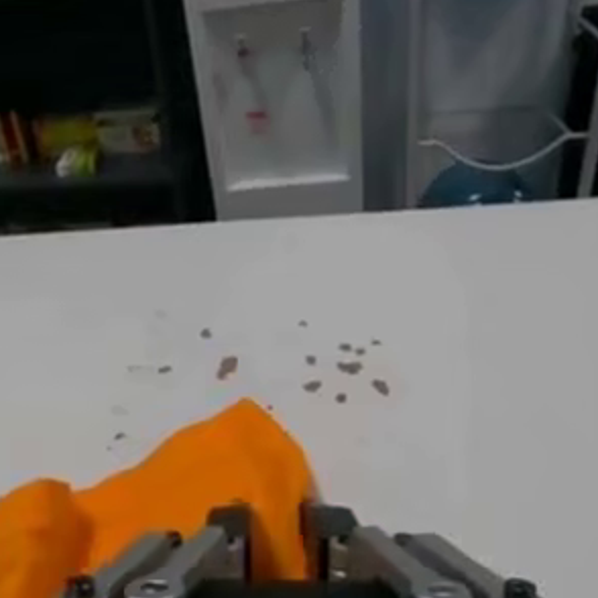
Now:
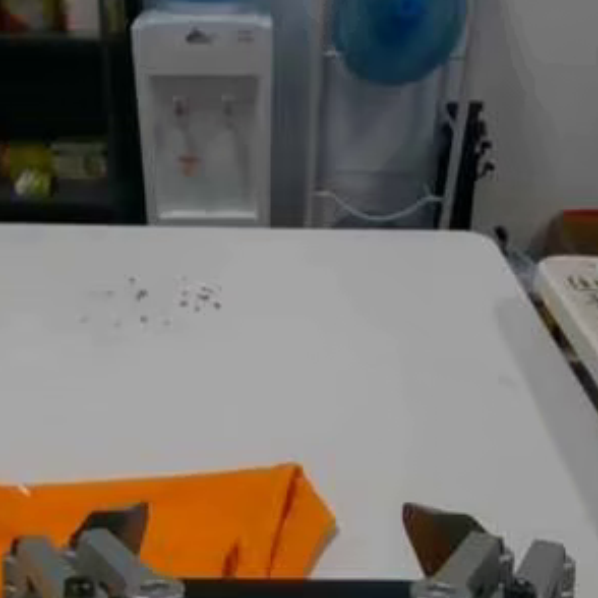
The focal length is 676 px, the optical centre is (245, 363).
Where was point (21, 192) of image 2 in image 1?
[63, 174]
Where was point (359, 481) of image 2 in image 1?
out of view
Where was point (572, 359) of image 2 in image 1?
out of view
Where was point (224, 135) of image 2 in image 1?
[301, 78]
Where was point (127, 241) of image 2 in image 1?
[189, 253]
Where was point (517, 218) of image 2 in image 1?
out of view
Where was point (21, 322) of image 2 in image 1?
out of view
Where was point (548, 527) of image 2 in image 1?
out of view
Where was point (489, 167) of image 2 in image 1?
out of view
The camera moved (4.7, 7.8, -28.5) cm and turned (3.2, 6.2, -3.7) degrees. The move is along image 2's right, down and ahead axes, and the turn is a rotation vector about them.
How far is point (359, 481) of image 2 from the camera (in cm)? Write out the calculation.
In image 1: out of view, so can't triangulate
Estimated depth ≈ 40.0 cm
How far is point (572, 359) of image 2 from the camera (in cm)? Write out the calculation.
In image 1: out of view, so can't triangulate
Estimated depth ≈ 50.4 cm
